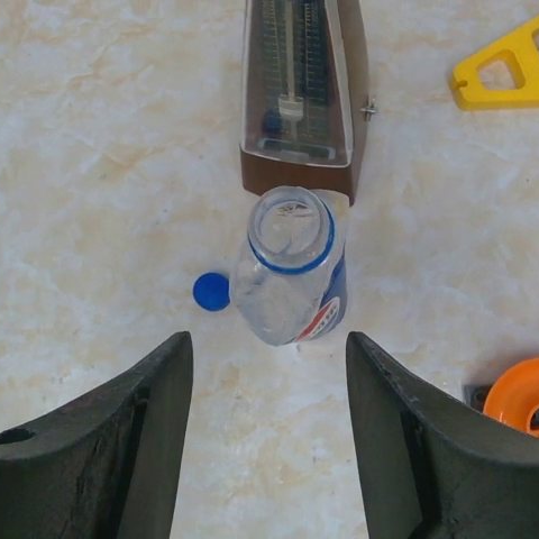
**Question:** To focus on the bottle @ <286, 281> instead of the dark blue cap @ <210, 289>, should a photographer set the lens nearer or farther?
A. farther
B. nearer
**Answer:** B. nearer

**Question:** With only the camera's flash as light, would the dark blue cap @ <210, 289> receive less flash light than the bottle @ <286, 281>?
A. no
B. yes
**Answer:** B. yes

